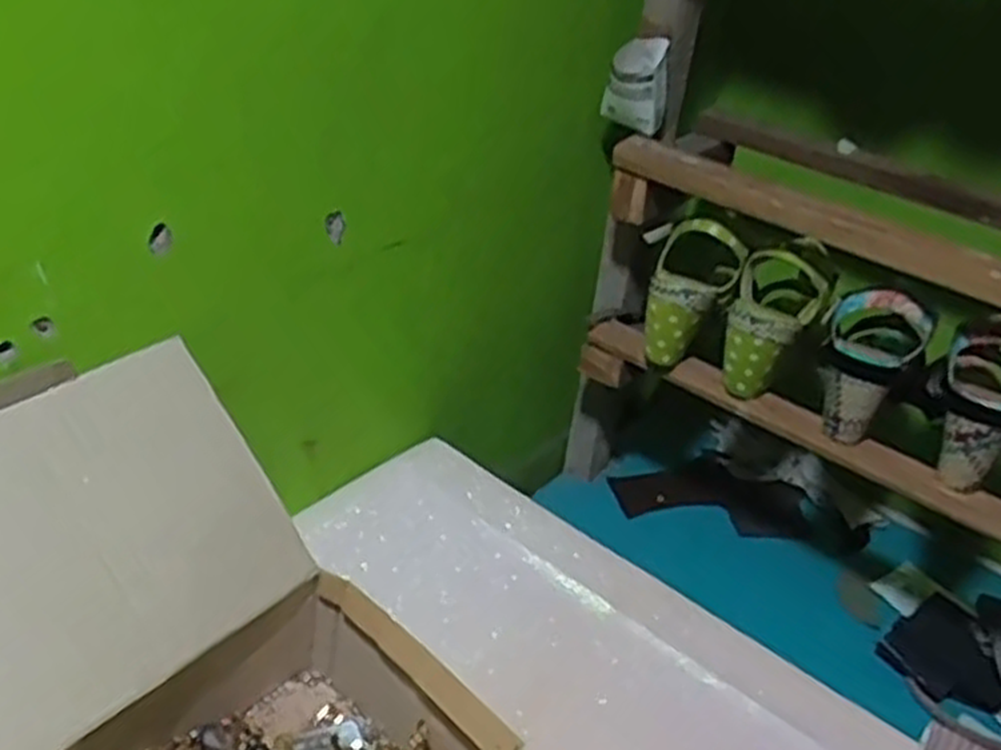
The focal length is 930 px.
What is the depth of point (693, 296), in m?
0.848
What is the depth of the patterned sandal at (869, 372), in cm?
80.9
